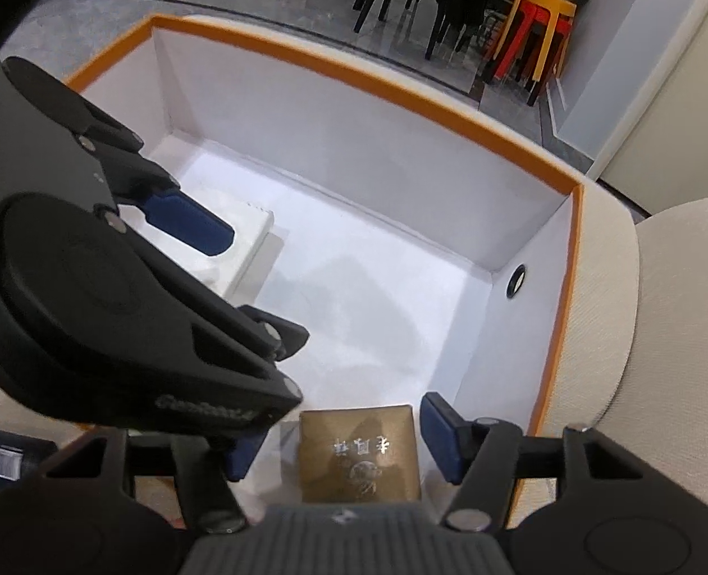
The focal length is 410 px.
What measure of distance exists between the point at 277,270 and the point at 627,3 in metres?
1.691

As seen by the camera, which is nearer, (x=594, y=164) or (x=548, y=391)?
(x=548, y=391)

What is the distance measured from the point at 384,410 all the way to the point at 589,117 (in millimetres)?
1668

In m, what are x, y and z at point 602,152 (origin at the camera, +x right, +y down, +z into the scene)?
(0.999, -0.552, 1.432)

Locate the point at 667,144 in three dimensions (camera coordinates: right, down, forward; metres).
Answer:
(1.267, -0.592, 1.293)

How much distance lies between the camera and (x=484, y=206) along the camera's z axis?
25.3cm

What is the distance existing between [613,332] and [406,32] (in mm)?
2250

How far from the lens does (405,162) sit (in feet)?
0.828

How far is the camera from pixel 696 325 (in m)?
0.264

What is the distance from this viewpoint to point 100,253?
74 mm

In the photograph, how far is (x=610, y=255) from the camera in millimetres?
349

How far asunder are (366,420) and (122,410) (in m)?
0.151

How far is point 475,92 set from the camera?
5.639 feet

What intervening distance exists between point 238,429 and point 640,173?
189.5 centimetres

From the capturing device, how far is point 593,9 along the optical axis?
4.820ft

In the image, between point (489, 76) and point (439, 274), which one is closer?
point (439, 274)

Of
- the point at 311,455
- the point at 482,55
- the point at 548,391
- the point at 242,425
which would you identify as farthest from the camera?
the point at 482,55

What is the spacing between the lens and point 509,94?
6.005 feet

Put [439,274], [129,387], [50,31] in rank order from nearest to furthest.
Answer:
[129,387] < [439,274] < [50,31]

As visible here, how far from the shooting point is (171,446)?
0.080 m

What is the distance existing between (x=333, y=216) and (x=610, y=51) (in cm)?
153.2

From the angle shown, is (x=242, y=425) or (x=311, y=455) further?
(x=311, y=455)

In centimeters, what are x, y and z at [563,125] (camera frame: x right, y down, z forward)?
(84.3, -65.8, 146.7)
